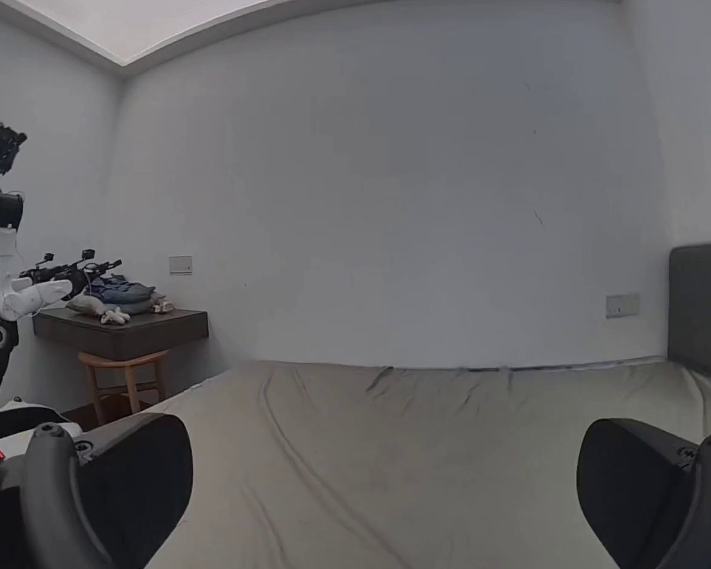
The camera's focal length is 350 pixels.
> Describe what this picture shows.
A bed with a plain, creased sheet stands against a bare wall, with a dark table and a stool to the left, part of a robot at the left edge, and dark gripper jaws in the lower corners.
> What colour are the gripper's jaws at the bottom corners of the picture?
Black or dark grey
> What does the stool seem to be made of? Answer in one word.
Wood
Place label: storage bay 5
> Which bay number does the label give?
Bay 5
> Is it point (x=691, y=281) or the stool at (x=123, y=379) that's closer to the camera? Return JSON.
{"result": "point (x=691, y=281)"}
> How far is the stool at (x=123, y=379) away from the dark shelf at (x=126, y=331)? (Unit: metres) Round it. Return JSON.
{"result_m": 0.2}
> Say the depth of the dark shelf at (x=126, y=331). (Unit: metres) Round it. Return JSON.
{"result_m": 1.2}
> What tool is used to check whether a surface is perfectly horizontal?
A spirit level
